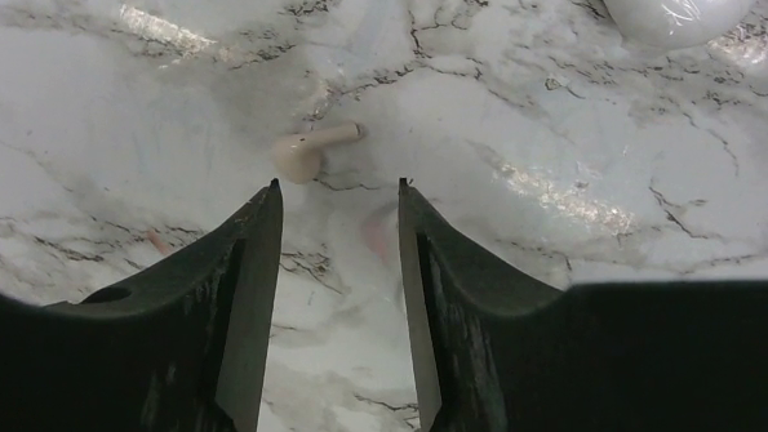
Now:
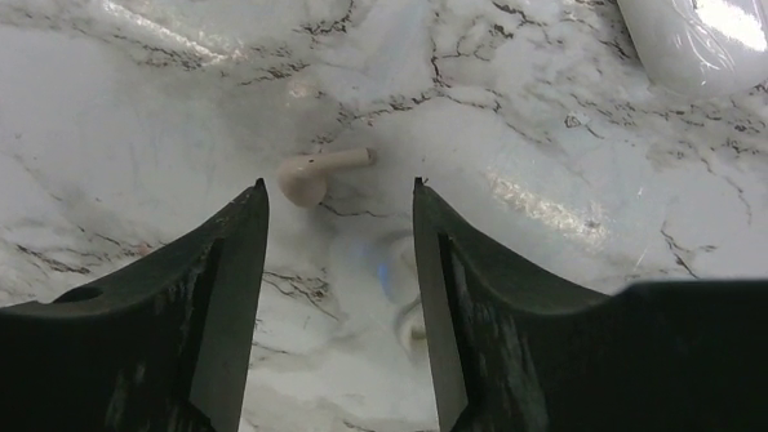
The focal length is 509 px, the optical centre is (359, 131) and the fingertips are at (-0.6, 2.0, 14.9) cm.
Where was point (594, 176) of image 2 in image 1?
[578, 136]
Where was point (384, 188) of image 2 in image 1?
[374, 162]
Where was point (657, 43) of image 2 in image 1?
out of view
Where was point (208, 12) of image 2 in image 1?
[197, 1]
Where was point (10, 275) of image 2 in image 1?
[30, 266]
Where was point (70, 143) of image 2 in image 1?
[77, 136]
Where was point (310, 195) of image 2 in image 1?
[305, 172]
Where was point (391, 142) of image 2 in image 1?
[379, 115]
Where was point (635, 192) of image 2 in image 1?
[620, 150]
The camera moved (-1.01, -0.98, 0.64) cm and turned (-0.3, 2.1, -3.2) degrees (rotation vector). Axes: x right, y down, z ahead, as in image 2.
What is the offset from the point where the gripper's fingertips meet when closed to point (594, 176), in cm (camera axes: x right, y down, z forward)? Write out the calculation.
In image 1: (578, 136)
Lens distortion: small
Without the rotation = (578, 136) rotated by (0.3, -2.1, 3.2) degrees = (556, 145)
Shift in x = 556 - 594 = -38 px
Pixels from centre = 556 - 359 = 197 px
Depth = (focal length * move right - pixels from centre * move ahead) / shift = (509 * (-1.01) - 197 * 0.64) / (-38) = (-514.09 - 126.08) / (-38) = -640.17 / (-38) = 16.8 cm
Right of the camera = (x - centre x) * depth / focal length = (594 - 359) * 16.8 / 509 = 7.8 cm
Down from the camera = (y - centre y) * depth / focal length = (176 - 131) * 16.8 / 509 = 1.5 cm
From the fingertips = (right, down, depth) - fingertips = (7.8, 1.5, 16.8) - (-0.6, 2.0, 14.9) = (8.4, -0.5, 1.9) cm
Between the fingers? no
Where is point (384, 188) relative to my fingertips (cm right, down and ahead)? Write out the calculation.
In image 1: (374, 162)
Lens distortion: small
Without the rotation = (374, 162) rotated by (0.3, -2.1, 3.2) degrees = (354, 160)
Shift in x = 354 - 384 = -30 px
Pixels from centre = 354 - 359 = -5 px
Depth = (focal length * move right - pixels from centre * move ahead) / shift = (509 * (-1.01) - (-5) * 0.64) / (-30) = (-514.09 - (-3.2)) / (-30) = -510.89 / (-30) = 17.0 cm
Right of the camera = (x - centre x) * depth / focal length = (384 - 359) * 17.0 / 509 = 0.8 cm
Down from the camera = (y - centre y) * depth / focal length = (188 - 131) * 17.0 / 509 = 1.9 cm
From the fingertips = (right, down, depth) - fingertips = (0.8, 1.9, 17.0) - (-0.6, 2.0, 14.9) = (1.4, -0.1, 2.1) cm
Between the fingers? maybe
